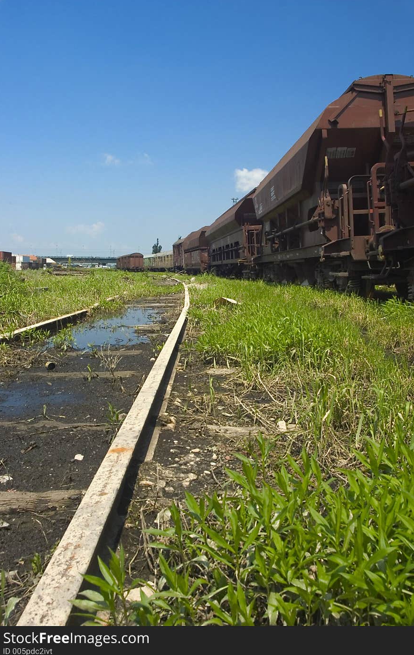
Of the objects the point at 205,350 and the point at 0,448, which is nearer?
the point at 0,448

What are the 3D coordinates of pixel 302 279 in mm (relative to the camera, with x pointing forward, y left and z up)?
(11597, -2421, 1214)

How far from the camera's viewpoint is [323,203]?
825 cm

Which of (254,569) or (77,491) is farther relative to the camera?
(77,491)

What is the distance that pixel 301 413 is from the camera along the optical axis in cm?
279

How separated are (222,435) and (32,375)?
255 cm

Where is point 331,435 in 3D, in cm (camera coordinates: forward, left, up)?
(247, -67, -58)

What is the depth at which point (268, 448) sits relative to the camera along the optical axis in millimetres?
2012

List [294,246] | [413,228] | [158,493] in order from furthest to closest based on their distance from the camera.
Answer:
[294,246]
[413,228]
[158,493]

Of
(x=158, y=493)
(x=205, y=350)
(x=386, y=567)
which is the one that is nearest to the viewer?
(x=386, y=567)

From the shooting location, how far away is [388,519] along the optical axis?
132 centimetres

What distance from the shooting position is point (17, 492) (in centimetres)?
210

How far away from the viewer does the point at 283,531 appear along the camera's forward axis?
1387mm

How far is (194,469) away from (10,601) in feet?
3.76

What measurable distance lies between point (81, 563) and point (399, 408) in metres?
1.92

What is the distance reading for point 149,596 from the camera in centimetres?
136

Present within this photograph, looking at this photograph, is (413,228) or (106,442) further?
(413,228)

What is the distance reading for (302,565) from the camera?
4.14 ft

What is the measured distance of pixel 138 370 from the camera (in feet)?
15.2

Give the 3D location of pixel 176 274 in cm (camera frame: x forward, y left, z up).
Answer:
(3870, 259, 445)

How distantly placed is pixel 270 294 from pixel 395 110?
395 cm

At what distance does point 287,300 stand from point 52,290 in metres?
8.07

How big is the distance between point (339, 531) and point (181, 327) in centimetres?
559
